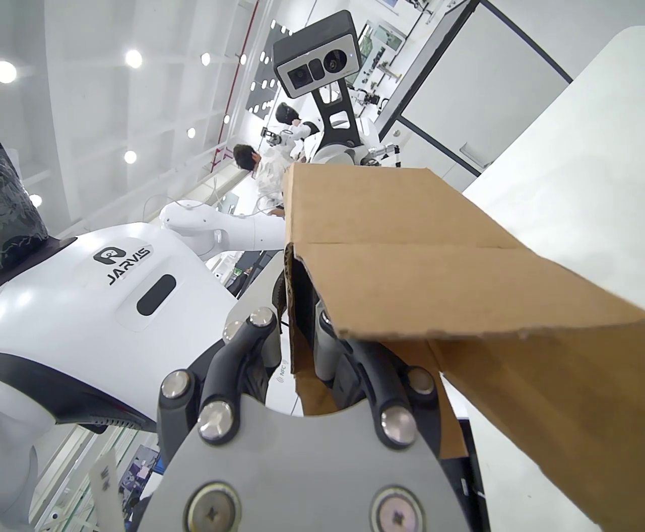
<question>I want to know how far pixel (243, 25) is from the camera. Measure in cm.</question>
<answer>493.3 cm.</answer>
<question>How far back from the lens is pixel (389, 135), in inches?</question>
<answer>33.9 in.</answer>
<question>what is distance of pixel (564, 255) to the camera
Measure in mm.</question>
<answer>318 mm.</answer>
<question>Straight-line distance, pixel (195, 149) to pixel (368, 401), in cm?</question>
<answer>647.3 cm.</answer>
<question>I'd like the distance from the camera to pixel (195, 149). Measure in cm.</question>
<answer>541.5 cm.</answer>
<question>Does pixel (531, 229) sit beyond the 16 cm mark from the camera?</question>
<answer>Yes.</answer>
